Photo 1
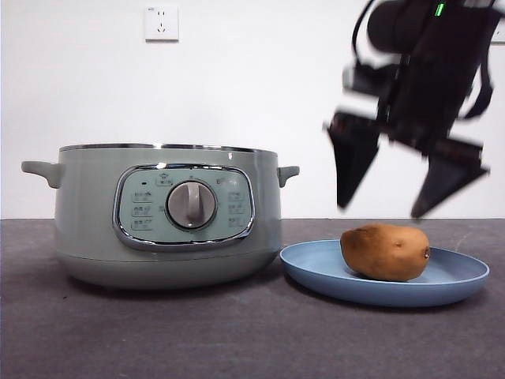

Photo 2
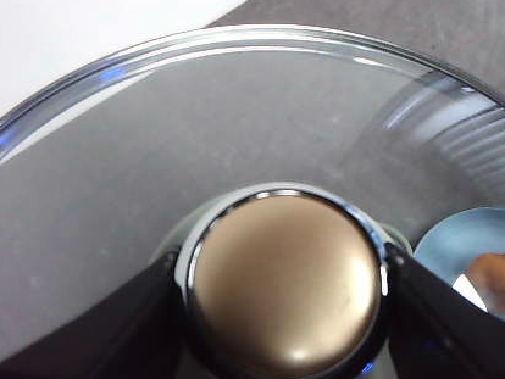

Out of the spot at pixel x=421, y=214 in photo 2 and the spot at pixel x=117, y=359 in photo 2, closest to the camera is the spot at pixel x=117, y=359 in photo 2.
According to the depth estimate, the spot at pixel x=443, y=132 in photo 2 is 20.2 centimeters from the camera.
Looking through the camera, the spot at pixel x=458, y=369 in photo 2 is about 8.4 centimeters away.
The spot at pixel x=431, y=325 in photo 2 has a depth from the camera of 9.3 centimeters.
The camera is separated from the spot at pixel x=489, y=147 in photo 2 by 19.5 centimeters.
